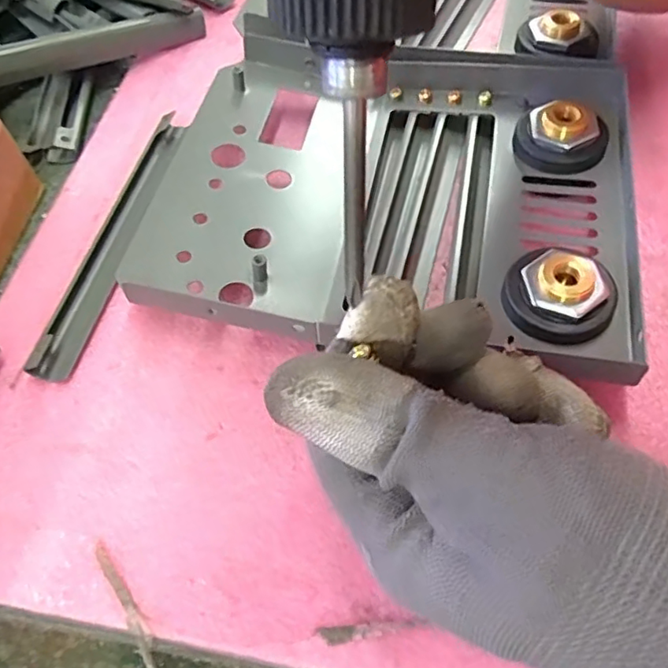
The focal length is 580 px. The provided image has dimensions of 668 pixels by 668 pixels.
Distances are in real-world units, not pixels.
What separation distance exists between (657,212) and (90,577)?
0.862 ft

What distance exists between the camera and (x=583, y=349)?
205 millimetres

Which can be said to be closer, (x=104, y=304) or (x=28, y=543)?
(x=28, y=543)

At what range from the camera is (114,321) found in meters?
0.238

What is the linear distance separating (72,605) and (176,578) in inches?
1.27

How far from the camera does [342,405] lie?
133mm

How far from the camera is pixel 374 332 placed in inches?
5.79

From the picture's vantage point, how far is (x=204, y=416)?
0.213 m

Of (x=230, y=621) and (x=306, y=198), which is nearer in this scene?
(x=230, y=621)

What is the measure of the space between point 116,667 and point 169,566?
1.25 inches

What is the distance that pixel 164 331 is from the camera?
0.234 meters

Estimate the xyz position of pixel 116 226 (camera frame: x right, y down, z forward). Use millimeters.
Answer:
(-96, -48, 259)

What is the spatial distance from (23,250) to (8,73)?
0.099 m

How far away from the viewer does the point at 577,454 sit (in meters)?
0.120

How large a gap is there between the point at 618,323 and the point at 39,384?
0.706ft

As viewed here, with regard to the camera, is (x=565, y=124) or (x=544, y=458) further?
(x=565, y=124)

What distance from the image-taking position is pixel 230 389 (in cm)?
21.9

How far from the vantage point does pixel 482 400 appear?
154mm

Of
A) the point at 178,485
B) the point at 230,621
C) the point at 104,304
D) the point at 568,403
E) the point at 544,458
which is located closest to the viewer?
the point at 544,458

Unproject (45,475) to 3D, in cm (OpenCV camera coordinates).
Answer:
(-10.1, 5.0, 20.5)

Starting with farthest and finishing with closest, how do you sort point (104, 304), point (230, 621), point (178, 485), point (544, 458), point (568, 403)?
1. point (104, 304)
2. point (178, 485)
3. point (230, 621)
4. point (568, 403)
5. point (544, 458)

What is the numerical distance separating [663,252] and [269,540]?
19.2 cm

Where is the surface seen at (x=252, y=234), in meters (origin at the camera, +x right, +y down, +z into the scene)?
(-0.033, -0.041, 0.238)
